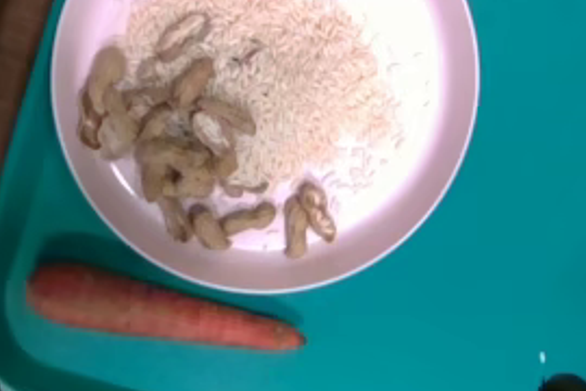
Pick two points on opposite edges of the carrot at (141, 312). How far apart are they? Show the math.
Real size ≈ 12.2 cm
Edges: (29, 284), (290, 349)
Size in pixels = sqrt((290 - 29)^2 + (349 - 284)^2) = 269 px
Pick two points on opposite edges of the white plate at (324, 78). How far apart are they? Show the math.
Real size ≈ 18.6 cm
Edges: (53, 78), (478, 78)
Size in pixels = 478 - 53 = 425 px
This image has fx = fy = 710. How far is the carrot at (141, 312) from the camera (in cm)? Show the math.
Depth = focal length * real size / size in pixels = 710 * 12.2 / 269 = 32.2 cm
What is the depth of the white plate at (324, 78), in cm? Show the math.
Depth = focal length * real size / size in pixels = 710 * 18.6 / 425 = 31.1 cm
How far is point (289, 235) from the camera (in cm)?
33.1
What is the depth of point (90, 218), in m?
0.324
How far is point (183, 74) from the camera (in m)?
0.301
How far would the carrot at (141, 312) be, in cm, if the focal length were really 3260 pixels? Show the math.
Depth = focal length * real size / size in pixels = 3260 * 12.2 / 269 = 147.9 cm
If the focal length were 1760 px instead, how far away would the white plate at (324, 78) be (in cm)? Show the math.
Depth = focal length * real size / size in pixels = 1760 * 18.6 / 425 = 77.0 cm
